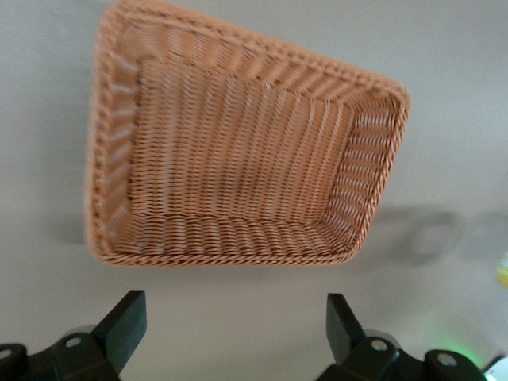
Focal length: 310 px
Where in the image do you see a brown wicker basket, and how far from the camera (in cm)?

(x=238, y=151), 37 centimetres

